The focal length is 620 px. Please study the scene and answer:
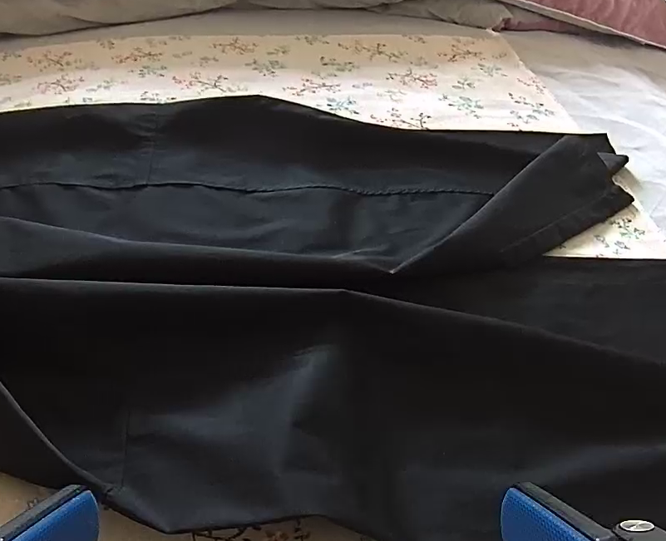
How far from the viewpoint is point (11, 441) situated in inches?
10.46

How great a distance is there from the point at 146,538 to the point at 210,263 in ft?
0.547

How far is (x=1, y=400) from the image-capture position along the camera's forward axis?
0.888 ft

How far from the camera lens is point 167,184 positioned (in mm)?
465

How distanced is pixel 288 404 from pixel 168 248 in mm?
129

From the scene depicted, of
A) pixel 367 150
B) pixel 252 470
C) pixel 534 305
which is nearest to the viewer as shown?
pixel 252 470

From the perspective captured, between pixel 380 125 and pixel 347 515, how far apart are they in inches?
13.86

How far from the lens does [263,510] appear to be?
25.3 centimetres

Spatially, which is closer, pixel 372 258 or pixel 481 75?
pixel 372 258

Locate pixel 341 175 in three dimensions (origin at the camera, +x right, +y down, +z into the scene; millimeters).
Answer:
(7, -74, 480)

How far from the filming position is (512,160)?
518 mm

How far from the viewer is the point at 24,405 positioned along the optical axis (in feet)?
0.943

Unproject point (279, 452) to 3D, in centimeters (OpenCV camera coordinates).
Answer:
(-2.5, 8.5, 27.9)

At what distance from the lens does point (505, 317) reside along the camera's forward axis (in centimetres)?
36.7

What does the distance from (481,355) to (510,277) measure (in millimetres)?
89

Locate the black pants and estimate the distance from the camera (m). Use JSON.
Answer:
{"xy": [168, 297], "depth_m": 0.337}

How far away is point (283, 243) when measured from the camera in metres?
0.411

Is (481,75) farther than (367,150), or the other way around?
(481,75)
